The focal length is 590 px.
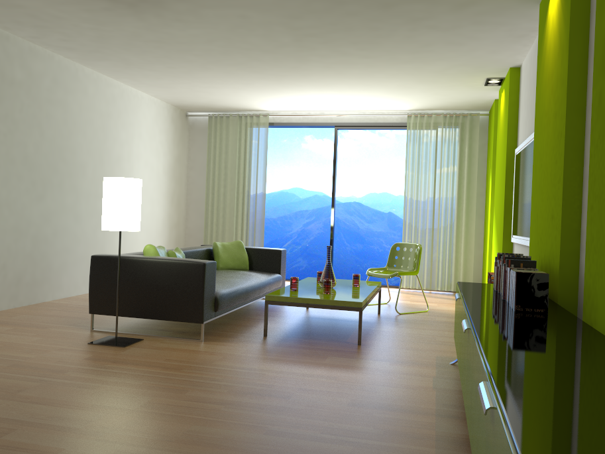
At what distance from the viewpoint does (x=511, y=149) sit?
6095 mm

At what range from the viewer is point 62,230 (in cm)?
641

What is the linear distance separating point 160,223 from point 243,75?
9.56 feet

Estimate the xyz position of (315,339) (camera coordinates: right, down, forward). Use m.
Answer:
(0.11, 0.93, 4.86)

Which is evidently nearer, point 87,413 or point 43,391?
point 87,413

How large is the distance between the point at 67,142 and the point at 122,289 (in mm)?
2522

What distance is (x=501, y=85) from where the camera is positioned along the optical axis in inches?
270

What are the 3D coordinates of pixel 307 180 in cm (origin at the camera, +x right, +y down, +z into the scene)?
(12, -120, 1523)

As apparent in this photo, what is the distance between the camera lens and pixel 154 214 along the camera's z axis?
849 centimetres

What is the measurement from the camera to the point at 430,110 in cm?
857

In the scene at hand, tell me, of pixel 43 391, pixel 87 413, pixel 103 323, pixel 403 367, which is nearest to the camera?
pixel 87 413

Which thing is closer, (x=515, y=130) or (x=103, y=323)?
(x=103, y=323)

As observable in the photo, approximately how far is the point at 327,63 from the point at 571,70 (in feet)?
10.7

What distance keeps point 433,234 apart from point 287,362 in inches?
198

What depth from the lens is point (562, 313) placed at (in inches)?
116

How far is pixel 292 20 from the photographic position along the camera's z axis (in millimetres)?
4878

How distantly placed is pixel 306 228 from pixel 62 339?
36.1 ft

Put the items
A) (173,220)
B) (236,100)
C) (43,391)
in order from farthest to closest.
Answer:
(173,220) → (236,100) → (43,391)

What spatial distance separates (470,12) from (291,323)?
309 cm

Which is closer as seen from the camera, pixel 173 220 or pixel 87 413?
pixel 87 413

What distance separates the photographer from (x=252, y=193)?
919 cm

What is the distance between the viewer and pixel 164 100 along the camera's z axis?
8.54 metres

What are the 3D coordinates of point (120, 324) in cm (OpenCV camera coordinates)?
(-160, 85, 513)
